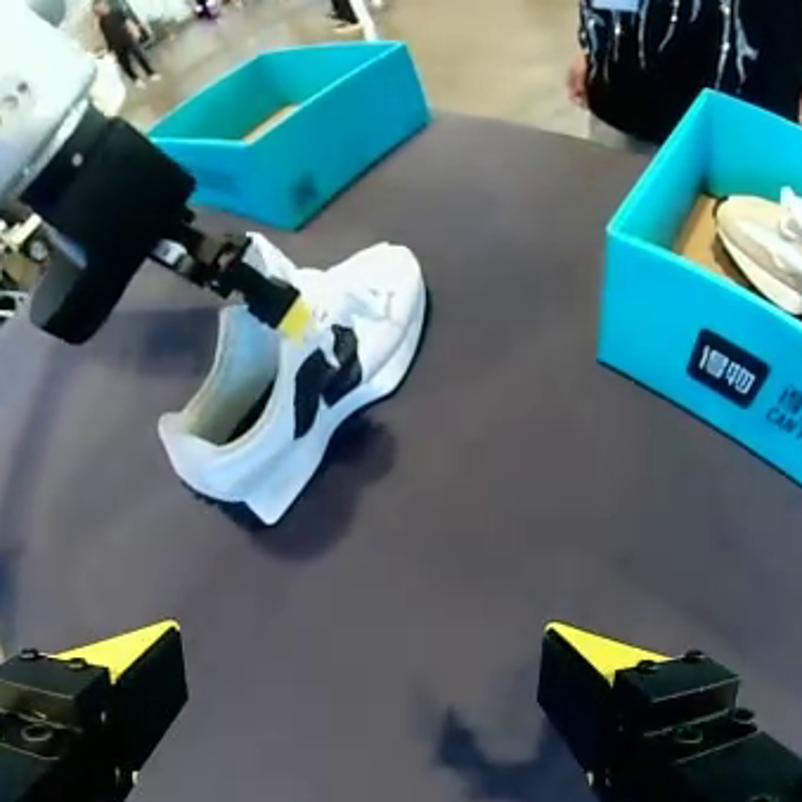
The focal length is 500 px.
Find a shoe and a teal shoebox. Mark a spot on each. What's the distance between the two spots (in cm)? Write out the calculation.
Shoe: at (249, 438), depth ≈ 35.9 cm
Teal shoebox: at (287, 128), depth ≈ 49.1 cm
Gap in the image plane ≈ 36.9 cm
Depth gap = 49.1 - 35.9 = 13.2 cm
Distance = √(gap in the image plane² + depth gap²) = √(36.9² + 13.2²) = 39.2 cm
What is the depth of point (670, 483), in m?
0.322
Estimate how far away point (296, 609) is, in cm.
37.6
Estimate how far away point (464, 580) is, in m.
0.345
